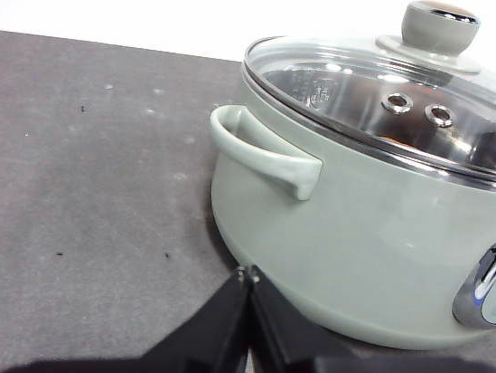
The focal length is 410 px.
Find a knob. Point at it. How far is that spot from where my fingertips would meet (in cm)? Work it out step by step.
Where the fingertips would meet: pixel (247, 278), depth ≈ 13.3 cm
Knob: pixel (435, 27), depth ≈ 24.8 cm
Ahead = object depth - fingertip depth = 24.8 - 13.3 = 11.5 cm
Right of the fingertips ≈ 11.3 cm
Down from the fingertips ≈ -12.8 cm
Distance = √(ahead² + right² + down²) = √(11.5² + 11.3² + (-12.8)²) = 20.6 cm
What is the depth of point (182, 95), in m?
0.577
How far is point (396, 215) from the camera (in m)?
0.219
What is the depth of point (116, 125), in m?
0.465
